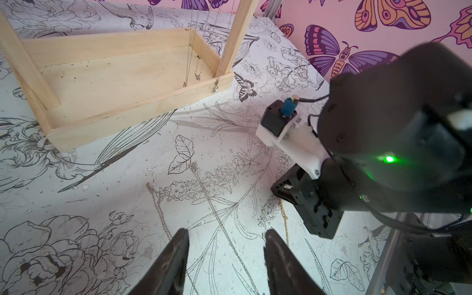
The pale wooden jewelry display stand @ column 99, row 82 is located 30.8 cm from the end effector's fingertips.
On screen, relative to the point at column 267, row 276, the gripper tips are higher.
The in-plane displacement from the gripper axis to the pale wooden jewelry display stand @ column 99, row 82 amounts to 20.9 cm left and 5.1 cm up.
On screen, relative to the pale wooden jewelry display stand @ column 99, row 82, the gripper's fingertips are lower.
